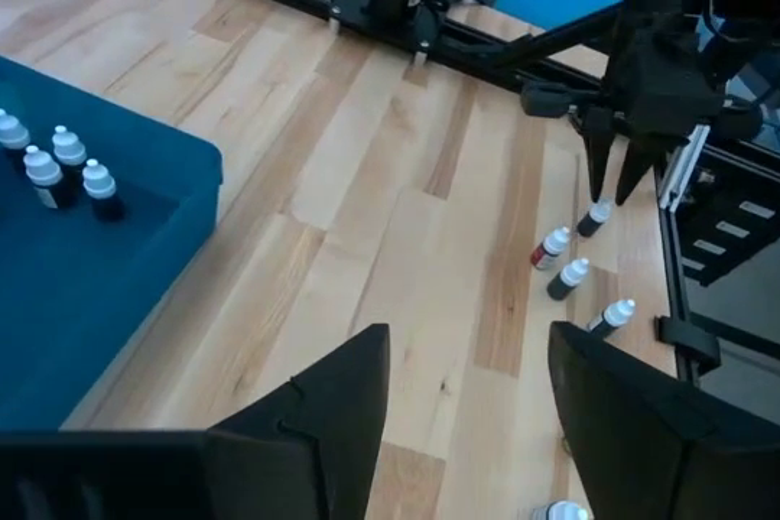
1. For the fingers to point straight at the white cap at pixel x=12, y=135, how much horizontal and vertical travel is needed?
Needs 29.5 cm left and 3.0 cm up to point at the white cap at pixel x=12, y=135.
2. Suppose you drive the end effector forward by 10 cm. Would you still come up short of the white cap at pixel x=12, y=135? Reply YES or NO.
YES.
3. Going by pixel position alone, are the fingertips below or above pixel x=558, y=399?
In the image, the fingertips are above pixel x=558, y=399.
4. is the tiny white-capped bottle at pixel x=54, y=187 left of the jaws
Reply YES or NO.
YES.
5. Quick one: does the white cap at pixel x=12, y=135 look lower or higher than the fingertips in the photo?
In the photo, the white cap at pixel x=12, y=135 appears higher than the fingertips.
